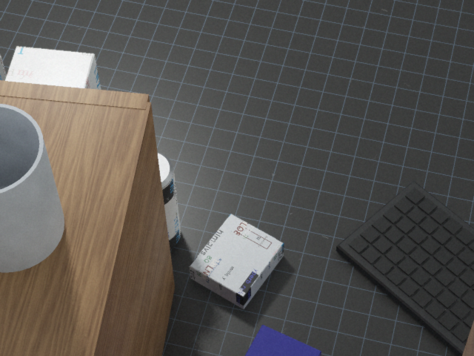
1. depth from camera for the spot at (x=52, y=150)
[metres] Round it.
1.0 meters
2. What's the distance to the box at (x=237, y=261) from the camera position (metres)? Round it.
1.3 meters
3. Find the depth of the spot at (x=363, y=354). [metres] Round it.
1.2 meters
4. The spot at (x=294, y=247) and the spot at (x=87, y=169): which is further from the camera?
the spot at (x=294, y=247)
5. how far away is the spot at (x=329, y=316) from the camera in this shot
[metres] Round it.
1.2 meters
